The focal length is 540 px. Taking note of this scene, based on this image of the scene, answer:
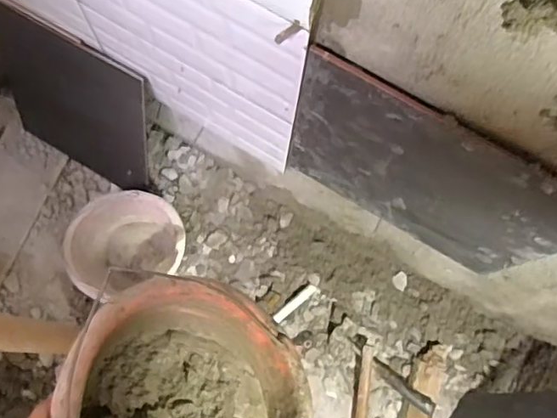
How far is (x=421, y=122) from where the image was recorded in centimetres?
62.9

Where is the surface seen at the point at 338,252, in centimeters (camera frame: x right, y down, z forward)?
(15.2, 11.3, 139.3)

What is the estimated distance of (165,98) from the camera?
1.07m

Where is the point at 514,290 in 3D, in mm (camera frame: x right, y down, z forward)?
(443, 154, 1039)

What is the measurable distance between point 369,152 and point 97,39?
0.56 m

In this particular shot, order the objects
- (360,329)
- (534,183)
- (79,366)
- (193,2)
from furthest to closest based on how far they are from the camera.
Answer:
(360,329) → (193,2) → (534,183) → (79,366)

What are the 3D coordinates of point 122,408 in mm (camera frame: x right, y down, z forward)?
(-155, 198, 523)

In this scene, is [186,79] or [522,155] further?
[186,79]

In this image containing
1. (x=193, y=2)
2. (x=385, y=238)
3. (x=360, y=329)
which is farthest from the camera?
(x=360, y=329)

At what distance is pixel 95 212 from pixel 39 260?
0.836ft

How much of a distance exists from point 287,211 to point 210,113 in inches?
17.65

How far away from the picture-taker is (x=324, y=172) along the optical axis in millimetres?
940

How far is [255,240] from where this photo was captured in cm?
134.0

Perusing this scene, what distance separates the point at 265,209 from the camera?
4.564 ft

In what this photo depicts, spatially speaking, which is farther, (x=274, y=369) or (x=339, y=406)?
(x=339, y=406)

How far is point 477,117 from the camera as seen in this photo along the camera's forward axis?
1.980 feet

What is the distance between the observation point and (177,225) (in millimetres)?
1169

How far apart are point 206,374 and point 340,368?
2.557ft

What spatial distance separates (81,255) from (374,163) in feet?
2.45

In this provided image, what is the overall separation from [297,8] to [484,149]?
9.98 inches

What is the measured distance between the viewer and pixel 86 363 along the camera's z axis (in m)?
0.41

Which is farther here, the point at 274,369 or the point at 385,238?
the point at 385,238

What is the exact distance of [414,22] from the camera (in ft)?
1.72
